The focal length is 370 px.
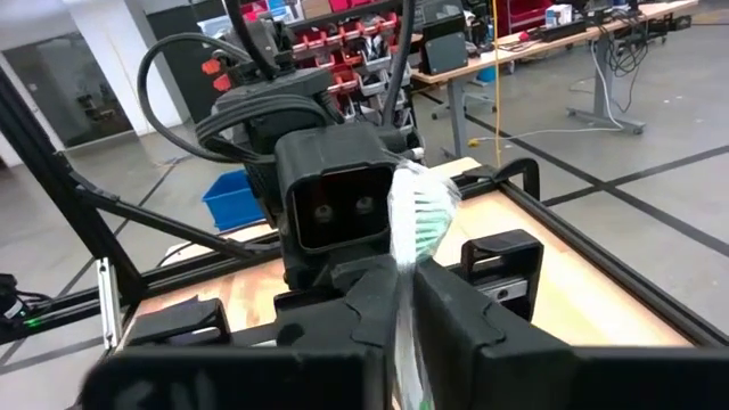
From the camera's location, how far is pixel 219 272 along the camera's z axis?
0.692 m

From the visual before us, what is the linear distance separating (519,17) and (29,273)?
5.454m

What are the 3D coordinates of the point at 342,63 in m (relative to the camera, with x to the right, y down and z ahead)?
(-0.137, -0.832, 2.134)

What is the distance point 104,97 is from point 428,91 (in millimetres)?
4227

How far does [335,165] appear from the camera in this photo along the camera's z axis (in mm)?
147

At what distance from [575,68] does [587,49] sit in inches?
33.71

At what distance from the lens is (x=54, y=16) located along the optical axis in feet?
14.165

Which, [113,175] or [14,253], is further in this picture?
[113,175]

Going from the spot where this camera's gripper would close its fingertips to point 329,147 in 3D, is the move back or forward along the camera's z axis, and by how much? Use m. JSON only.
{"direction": "forward", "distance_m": 0.047}

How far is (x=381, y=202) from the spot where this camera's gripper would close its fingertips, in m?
0.059

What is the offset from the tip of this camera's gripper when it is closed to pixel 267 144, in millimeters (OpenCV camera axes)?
(-64, -52, 91)

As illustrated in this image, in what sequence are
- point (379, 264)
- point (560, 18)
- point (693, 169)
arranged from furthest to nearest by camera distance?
point (560, 18) > point (693, 169) > point (379, 264)

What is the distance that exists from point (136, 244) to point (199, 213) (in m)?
0.507

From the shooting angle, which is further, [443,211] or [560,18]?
[560,18]

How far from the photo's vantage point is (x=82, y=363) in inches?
73.39

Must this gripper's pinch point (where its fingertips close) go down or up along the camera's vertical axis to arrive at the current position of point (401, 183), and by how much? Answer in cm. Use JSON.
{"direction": "up", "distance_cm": 2.5}

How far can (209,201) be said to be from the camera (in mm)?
2218

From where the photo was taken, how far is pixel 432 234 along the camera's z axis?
0.106m

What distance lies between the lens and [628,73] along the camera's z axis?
2.772 metres

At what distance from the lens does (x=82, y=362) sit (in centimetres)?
186.4

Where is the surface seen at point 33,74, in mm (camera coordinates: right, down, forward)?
(-4126, -1635, 4517)

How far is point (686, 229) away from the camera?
1.669m

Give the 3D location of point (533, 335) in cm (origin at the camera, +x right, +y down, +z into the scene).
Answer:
(2.8, 2.1, 6.0)

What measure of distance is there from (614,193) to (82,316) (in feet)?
7.757

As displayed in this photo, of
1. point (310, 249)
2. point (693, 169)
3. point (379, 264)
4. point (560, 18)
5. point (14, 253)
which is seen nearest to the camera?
point (379, 264)

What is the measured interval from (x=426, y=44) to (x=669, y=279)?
1.604m
